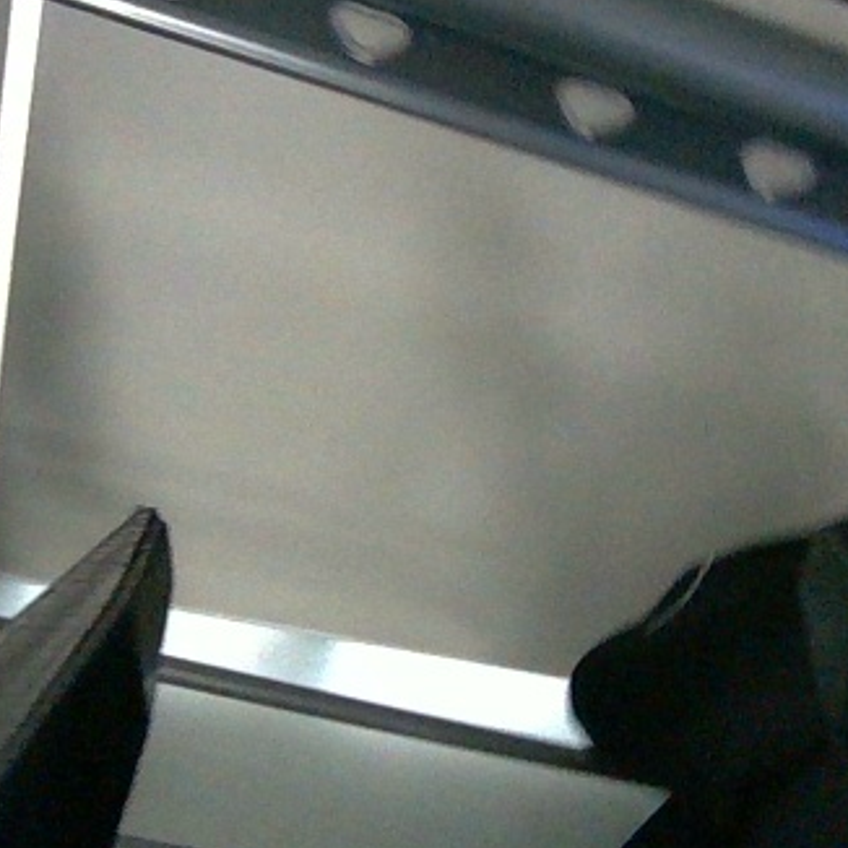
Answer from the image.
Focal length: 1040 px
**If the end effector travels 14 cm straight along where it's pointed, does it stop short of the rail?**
yes

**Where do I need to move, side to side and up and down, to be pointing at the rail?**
0.9 cm left; 0.3 cm up

